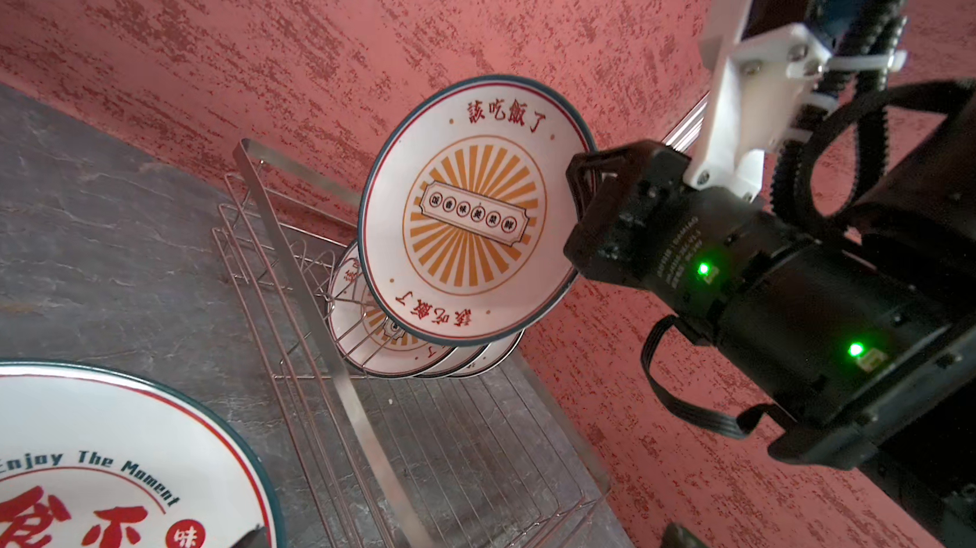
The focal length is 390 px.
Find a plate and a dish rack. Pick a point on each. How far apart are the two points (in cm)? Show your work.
Plate: at (467, 204), depth ≈ 31.6 cm
Dish rack: at (459, 483), depth ≈ 43.5 cm
Offset across the image ≈ 25.4 cm
Depth offset = 43.5 - 31.6 = 11.9 cm
Straight-line distance = √(offset across the image² + depth offset²) = √(25.4² + 11.9²) = 28.0 cm
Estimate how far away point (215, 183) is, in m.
0.506
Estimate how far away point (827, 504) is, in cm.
58.5
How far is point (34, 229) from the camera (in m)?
0.280
